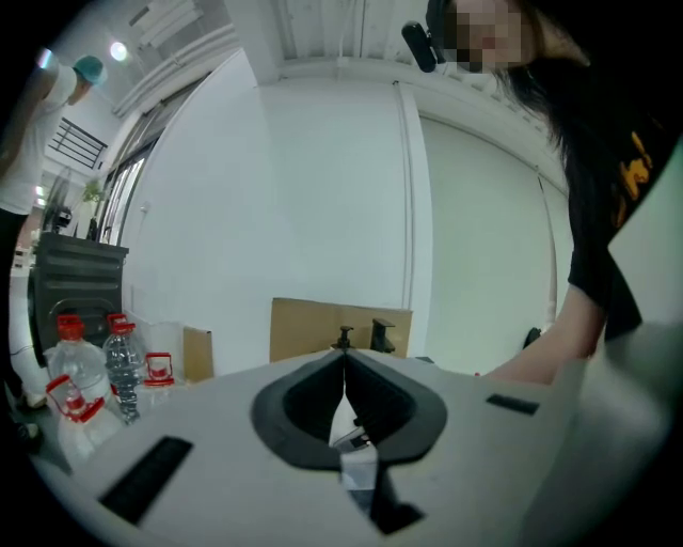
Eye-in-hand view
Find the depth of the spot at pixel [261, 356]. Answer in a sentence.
I'd say 65.6 cm.
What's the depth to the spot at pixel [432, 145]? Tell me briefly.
About 92.0 cm.
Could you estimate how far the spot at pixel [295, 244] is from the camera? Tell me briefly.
Somewhere near 69.6 cm.
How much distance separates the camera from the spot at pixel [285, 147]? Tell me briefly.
Estimated at 73.7 cm.
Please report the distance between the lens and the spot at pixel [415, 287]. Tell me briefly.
About 65.8 cm from the camera.
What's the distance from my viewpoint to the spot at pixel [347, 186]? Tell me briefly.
71.8 cm or so.
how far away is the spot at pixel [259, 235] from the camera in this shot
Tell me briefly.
Around 69.9 cm.
